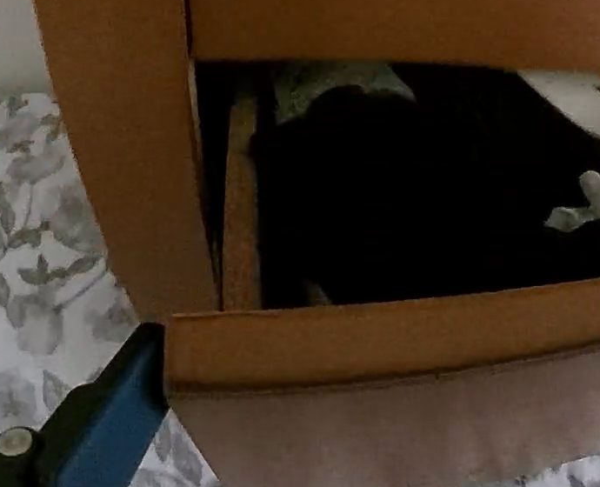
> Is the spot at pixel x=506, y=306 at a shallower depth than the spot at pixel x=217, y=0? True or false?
True.
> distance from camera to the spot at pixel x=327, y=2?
It's 14.6 cm away.
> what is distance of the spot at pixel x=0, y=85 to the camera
Maybe 57.2 cm.
